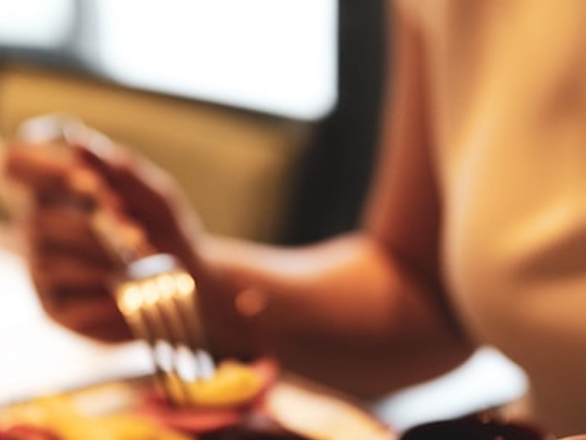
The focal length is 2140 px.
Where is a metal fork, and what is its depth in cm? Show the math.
Position in the image: (143, 284)
Endpoints: (54, 114), (189, 403)
Span in pixels = √((189 - 54)² + (403 - 114)²) = 319 px
Real span ≈ 15.2 cm
Distance from the camera = focal length · real span / span in pixels = 2140 · 15.2 / 319 = 102.0 cm
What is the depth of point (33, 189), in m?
1.07
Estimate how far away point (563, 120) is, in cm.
92.6
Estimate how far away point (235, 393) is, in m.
0.99
